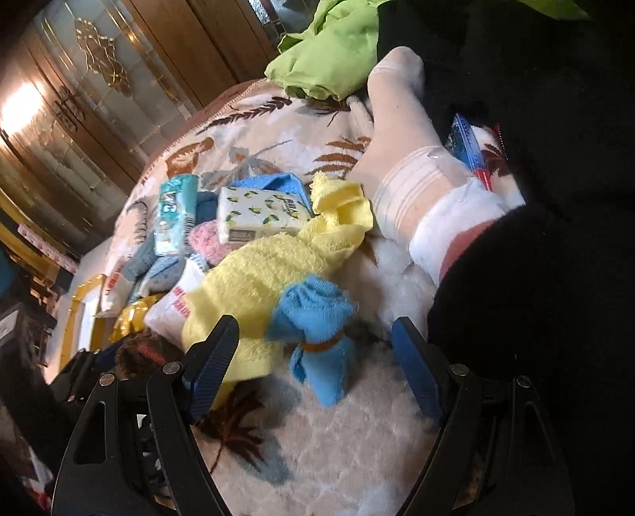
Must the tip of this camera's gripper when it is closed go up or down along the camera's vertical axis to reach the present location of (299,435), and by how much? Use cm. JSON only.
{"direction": "down", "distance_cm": 8.7}

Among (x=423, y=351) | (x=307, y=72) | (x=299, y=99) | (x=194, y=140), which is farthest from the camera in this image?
(x=194, y=140)

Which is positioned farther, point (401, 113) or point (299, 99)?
point (299, 99)

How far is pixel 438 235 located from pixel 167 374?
15.9 centimetres

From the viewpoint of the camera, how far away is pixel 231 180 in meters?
0.29

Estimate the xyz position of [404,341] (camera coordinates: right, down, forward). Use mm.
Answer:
(40, 37, 101)

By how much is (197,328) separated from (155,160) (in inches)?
22.08

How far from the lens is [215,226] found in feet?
0.62

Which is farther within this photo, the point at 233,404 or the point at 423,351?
the point at 233,404

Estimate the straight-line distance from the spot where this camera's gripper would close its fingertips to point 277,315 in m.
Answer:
0.02

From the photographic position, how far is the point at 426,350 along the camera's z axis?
0.279 ft

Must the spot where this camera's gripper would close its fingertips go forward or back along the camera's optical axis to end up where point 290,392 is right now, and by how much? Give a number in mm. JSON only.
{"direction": "forward", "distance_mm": 29}

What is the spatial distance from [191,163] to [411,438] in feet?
1.49

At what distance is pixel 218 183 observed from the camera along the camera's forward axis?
11.98 inches

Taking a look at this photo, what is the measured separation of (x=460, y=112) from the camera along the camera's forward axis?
0.554 ft

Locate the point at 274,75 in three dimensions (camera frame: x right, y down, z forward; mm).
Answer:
(-75, -336, 351)

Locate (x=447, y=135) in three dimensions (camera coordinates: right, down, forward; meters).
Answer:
(0.126, -0.117, 0.186)

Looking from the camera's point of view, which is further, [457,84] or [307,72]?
[307,72]

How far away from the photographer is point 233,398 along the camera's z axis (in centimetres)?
16.7

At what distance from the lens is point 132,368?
13.2cm

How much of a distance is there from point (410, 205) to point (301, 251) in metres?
0.08

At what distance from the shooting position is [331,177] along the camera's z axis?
0.18m

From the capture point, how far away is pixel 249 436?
0.482 feet

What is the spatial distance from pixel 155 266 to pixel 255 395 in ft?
0.51

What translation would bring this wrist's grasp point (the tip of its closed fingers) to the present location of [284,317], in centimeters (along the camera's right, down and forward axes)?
(-1.8, -0.4, 0.4)

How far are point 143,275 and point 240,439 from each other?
198 millimetres

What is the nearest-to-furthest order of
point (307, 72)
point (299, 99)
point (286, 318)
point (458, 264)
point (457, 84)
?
point (458, 264) < point (286, 318) < point (457, 84) < point (307, 72) < point (299, 99)
